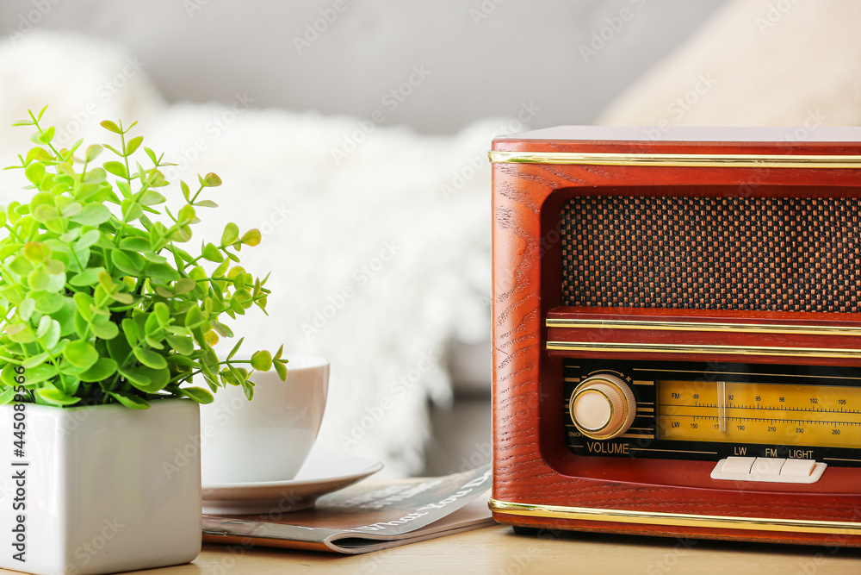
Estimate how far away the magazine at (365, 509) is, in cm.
123.5
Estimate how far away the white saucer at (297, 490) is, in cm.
124.6
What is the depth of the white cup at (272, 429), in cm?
124.3
